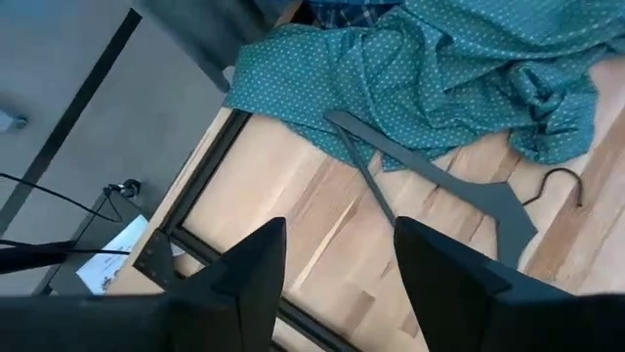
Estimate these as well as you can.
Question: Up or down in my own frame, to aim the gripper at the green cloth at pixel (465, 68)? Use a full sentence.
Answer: In the gripper's frame, pointing straight at the green cloth at pixel (465, 68) requires the gripper to move up.

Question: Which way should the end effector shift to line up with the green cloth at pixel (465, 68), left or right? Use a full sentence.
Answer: With respect to the fingers, the green cloth at pixel (465, 68) is located on the right.

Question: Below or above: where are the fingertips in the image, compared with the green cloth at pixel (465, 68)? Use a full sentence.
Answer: In the image, the fingertips are below the green cloth at pixel (465, 68).

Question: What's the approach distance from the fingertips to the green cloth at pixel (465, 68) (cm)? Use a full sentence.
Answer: The axial distance from the jaws to the green cloth at pixel (465, 68) is 31.1 centimeters.

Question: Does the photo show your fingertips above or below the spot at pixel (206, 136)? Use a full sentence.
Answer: In the photo, the fingertips are below the spot at pixel (206, 136).

